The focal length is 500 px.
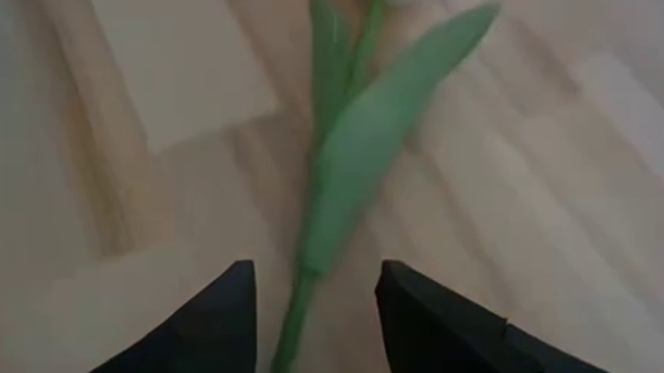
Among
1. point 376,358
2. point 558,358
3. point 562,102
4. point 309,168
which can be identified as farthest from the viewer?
point 562,102

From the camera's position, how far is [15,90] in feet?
0.438

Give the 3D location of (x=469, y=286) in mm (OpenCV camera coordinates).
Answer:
(35, 26, 131)

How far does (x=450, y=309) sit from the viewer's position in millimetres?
82

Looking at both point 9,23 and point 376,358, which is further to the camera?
point 9,23

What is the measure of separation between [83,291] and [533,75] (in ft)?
0.495

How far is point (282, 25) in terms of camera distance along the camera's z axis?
0.532 feet

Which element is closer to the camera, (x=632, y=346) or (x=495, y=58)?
(x=632, y=346)

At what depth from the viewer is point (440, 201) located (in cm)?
14.1

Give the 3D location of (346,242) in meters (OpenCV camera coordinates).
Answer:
(0.003, 0.015, 0.130)

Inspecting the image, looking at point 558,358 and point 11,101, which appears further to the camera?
point 11,101

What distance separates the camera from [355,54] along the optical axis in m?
0.159

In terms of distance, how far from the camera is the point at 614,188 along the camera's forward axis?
0.504 feet

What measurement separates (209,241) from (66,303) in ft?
0.121

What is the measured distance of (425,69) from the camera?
0.160 meters

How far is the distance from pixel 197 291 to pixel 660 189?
0.137m

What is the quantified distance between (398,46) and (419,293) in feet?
0.331

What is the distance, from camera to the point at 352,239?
0.429 ft

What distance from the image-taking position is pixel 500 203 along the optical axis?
0.144 m

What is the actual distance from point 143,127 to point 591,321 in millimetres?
130

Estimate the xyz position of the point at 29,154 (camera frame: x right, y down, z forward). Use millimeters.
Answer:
(-82, -9, 125)

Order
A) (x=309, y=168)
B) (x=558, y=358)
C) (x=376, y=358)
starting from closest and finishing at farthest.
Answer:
(x=558, y=358), (x=376, y=358), (x=309, y=168)

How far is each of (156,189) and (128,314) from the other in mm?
34
